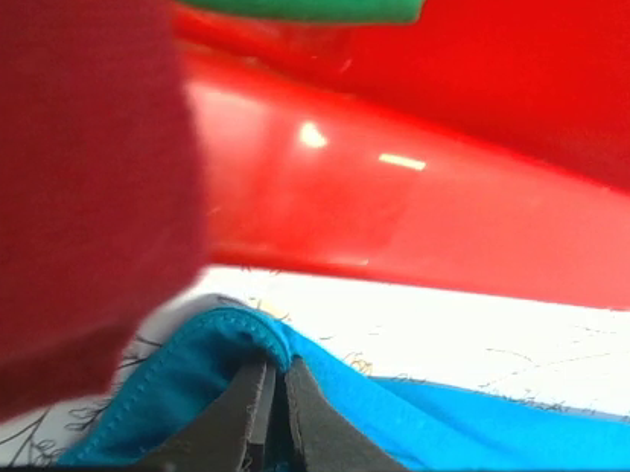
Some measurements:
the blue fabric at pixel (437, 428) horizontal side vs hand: right
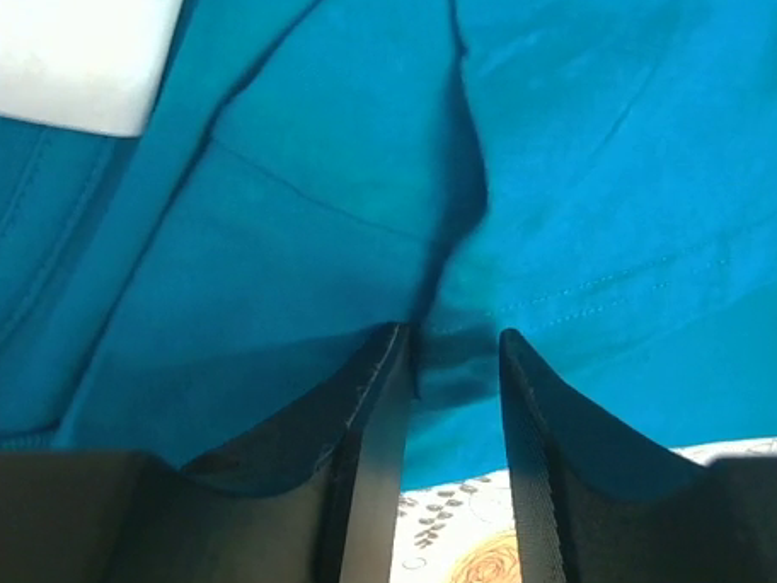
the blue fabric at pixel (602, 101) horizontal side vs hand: right
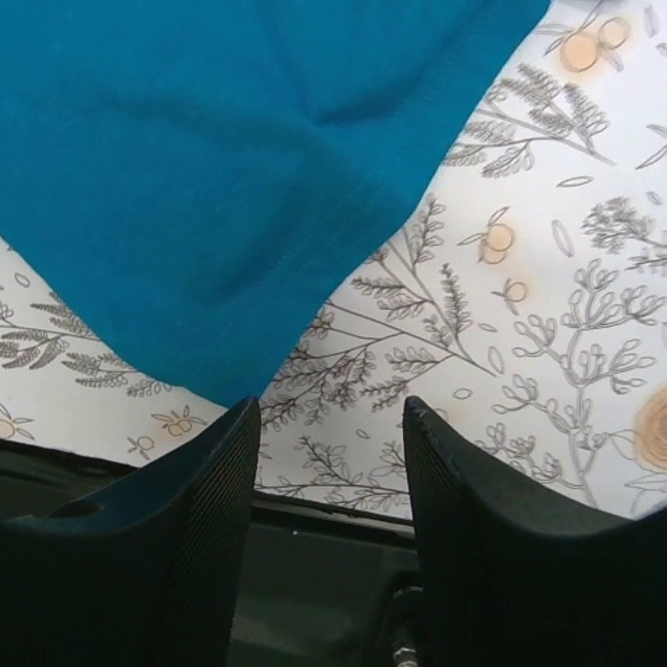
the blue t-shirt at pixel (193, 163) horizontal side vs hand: left
